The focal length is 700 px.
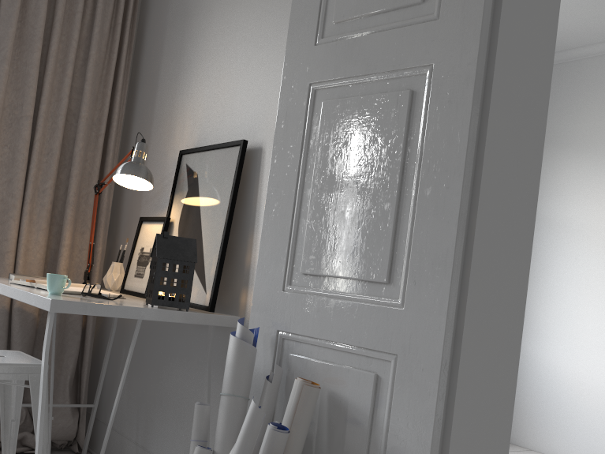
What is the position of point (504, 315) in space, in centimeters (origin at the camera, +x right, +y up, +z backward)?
(49, -22, -173)

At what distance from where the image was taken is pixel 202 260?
8.27ft

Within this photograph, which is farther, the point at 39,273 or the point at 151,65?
the point at 151,65

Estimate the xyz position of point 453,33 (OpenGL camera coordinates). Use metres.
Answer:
(0.37, 0.47, -1.73)

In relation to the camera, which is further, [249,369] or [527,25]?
[249,369]

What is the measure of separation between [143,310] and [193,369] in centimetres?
56

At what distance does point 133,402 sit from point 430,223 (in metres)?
1.81

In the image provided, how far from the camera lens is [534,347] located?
4932mm

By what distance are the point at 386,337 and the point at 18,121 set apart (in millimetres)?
2152

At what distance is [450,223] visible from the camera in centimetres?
165

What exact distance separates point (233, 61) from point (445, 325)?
4.97ft

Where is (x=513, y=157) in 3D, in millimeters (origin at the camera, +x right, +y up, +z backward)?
(517, 169, -1745)

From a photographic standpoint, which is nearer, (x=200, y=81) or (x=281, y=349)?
(x=281, y=349)

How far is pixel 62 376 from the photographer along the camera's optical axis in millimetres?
3136

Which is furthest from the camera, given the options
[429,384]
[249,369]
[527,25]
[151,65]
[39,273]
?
[151,65]

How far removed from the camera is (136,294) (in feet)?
9.13

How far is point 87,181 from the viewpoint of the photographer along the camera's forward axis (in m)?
3.29

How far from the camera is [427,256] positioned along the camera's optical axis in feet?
5.51

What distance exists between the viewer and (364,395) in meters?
1.74

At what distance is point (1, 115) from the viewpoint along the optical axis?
3061mm

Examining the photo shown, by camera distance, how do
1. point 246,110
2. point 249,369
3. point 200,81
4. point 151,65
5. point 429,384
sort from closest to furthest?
point 429,384
point 249,369
point 246,110
point 200,81
point 151,65

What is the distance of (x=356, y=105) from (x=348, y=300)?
20.7 inches

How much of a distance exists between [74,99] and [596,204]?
3388 mm
